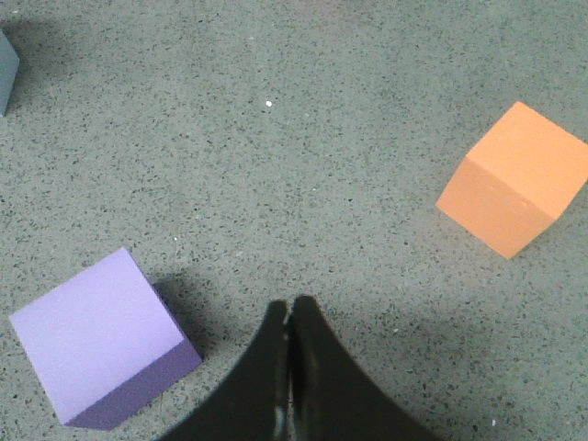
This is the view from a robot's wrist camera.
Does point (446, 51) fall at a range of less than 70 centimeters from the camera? yep
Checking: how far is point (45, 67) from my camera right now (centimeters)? about 36.8 centimeters
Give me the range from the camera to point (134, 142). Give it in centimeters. about 33.7 centimeters
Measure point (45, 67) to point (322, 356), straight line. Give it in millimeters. about 376 millimeters
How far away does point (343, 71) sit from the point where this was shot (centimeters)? about 37.8 centimeters
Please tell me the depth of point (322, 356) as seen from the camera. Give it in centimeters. about 8.5 centimeters
